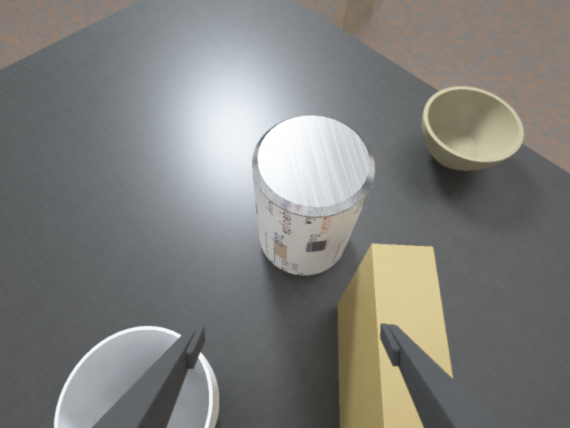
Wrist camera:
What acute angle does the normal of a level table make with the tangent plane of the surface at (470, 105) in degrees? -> 22
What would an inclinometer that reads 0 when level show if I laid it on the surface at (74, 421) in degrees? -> 88
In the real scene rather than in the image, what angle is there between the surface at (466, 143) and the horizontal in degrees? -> 0
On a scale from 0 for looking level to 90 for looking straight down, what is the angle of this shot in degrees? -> 62
